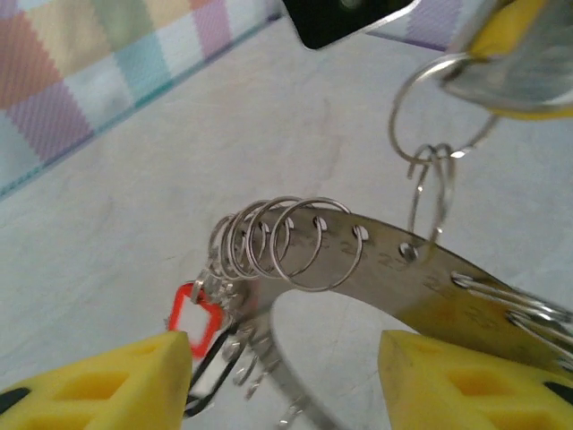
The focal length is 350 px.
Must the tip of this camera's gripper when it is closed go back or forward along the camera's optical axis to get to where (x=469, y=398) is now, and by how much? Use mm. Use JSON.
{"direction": "back", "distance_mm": 33}

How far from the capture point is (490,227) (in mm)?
383

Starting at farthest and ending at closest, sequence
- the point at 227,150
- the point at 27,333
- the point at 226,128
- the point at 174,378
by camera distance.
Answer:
the point at 226,128 → the point at 227,150 → the point at 27,333 → the point at 174,378

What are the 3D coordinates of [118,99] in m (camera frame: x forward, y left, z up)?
(0.573, 0.267, 0.191)

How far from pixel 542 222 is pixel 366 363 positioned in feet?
0.845

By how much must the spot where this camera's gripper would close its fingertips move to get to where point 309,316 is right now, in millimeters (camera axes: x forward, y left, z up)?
(237, -25, -59)

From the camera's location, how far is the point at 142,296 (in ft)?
1.161

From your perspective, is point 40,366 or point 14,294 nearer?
point 40,366

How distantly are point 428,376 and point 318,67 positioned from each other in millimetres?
632

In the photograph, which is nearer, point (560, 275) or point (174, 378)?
point (174, 378)

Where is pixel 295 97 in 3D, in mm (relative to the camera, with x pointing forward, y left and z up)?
(569, -22, 193)

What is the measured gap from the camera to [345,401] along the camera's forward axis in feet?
0.925

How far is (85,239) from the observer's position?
40.5 cm

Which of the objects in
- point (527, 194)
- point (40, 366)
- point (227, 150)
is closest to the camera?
point (40, 366)

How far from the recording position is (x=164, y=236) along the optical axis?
401 millimetres

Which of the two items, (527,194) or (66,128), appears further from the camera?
(66,128)

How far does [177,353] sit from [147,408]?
0.018 meters

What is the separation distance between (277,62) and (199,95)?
164 mm

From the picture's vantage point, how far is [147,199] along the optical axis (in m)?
0.441

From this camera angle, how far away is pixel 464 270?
0.084 metres

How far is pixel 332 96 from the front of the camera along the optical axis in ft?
1.851

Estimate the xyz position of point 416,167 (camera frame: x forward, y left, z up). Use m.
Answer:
(0.447, -0.172, 0.063)

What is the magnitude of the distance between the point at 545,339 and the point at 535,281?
13.03 inches

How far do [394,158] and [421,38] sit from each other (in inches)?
15.00

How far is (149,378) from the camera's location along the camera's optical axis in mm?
68

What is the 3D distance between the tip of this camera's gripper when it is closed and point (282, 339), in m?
0.238

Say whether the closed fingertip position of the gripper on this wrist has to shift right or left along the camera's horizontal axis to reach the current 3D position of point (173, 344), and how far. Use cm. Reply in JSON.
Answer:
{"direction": "left", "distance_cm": 2.6}
